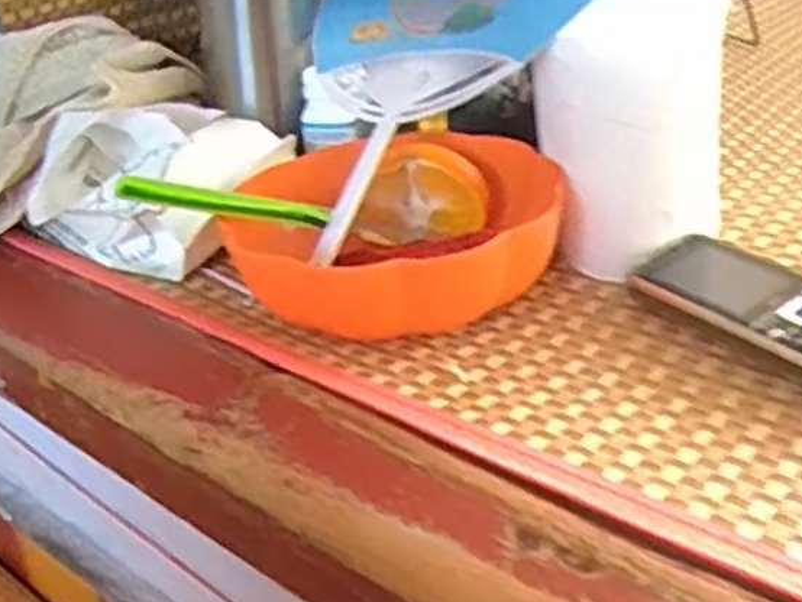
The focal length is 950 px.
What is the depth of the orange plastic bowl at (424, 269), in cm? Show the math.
Opposite edges: (223, 248), (565, 204)
Real span ≈ 18.5 cm
Span in the image = √((565 − 223)² + (248 − 204)²) = 345 px
Distance = focal length × real span / span in the image = 950 × 18.5 / 345 = 50.9 cm
